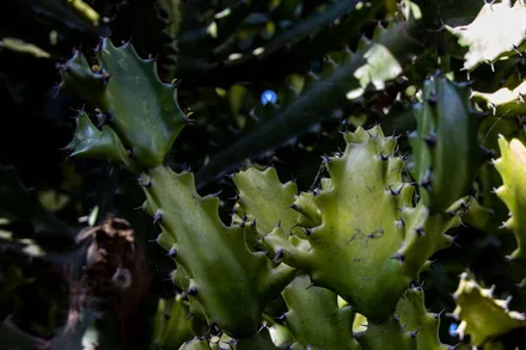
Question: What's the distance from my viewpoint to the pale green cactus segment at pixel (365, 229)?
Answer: The pale green cactus segment at pixel (365, 229) sits about 802mm away.

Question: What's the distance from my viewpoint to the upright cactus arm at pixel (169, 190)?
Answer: The upright cactus arm at pixel (169, 190) sits about 857mm away.

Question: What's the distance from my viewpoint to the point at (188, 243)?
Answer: The point at (188, 243) sits about 844mm away.

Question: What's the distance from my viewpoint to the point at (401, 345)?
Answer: The point at (401, 345) sits about 818mm away.

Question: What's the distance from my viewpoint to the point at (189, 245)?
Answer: The point at (189, 245) sits about 843mm away.

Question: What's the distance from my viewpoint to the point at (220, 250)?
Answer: The point at (220, 250) sits about 843mm away.

